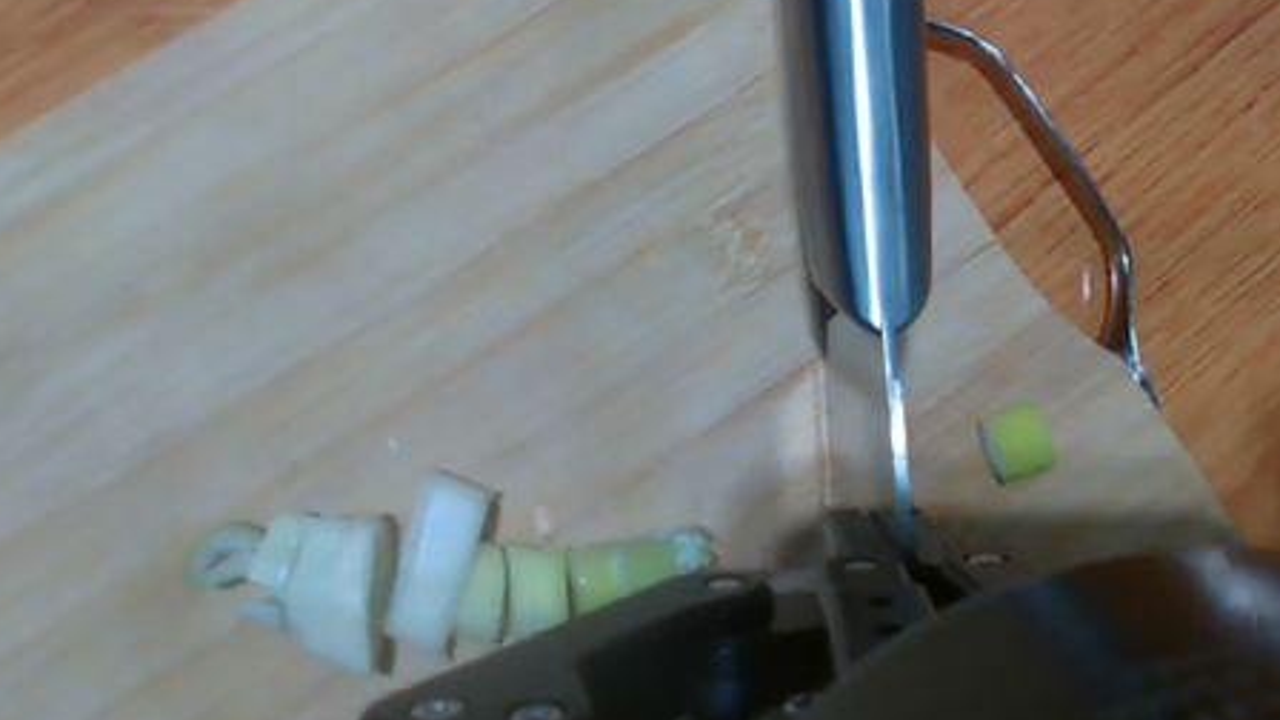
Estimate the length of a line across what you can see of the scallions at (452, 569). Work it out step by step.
Real size ≈ 3.3 cm
Edge pixels: (430, 476), (468, 637)
Apparent size = sqrt((468 - 430)^2 + (637 - 476)^2) = 165 px
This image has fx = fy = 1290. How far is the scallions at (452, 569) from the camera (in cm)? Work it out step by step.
Distance = focal length * real size / apparent size = 1290 * 3.3 / 165 = 25.8 cm
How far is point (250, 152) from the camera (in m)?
0.276
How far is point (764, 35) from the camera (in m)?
0.283
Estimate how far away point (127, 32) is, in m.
0.293
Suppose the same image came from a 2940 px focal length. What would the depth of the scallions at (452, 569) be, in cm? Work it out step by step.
Distance = focal length * real size / apparent size = 2940 * 3.3 / 165 = 58.8 cm
